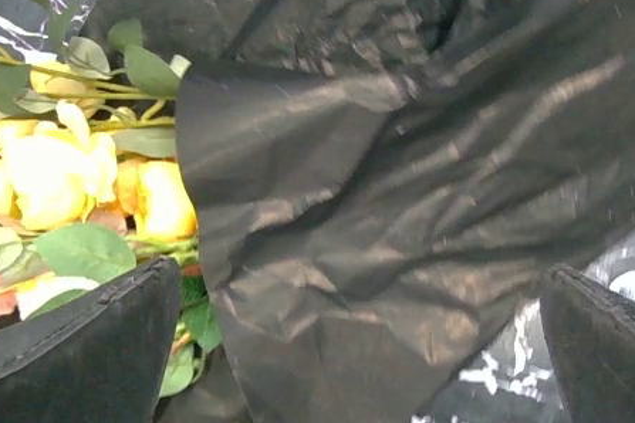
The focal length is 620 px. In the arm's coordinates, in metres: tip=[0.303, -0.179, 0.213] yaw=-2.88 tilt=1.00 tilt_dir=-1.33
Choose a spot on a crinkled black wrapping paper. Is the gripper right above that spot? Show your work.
Crinkled black wrapping paper: pixel (485, 43)
Where the gripper would land: (354, 276)
Error right in the image ≈ 0.065 m
Error up in the image ≈ 0.116 m
Image right, in the arm's axes = (cos(yaw), sin(yaw)) = (cos(-2.88), sin(-2.88)) = (-0.966, -0.259)
Image up, in the arm's axes = (-sin(yaw), cos(yaw)) = (0.259, -0.966)
Move = error right × image right + error up × image up = 0.065 × (-0.966, -0.259) + 0.116 × (0.259, -0.966) = (-0.033, -0.129) m
Goal = tip + move = (0.303, -0.179) + (-0.033, -0.129) = (0.270, -0.308) m
Distance to move = √((-0.033)² + (-0.129)²) = 0.133 m
Lined up (within 0.02 m)? 0.133 ≥ 0.02, so no
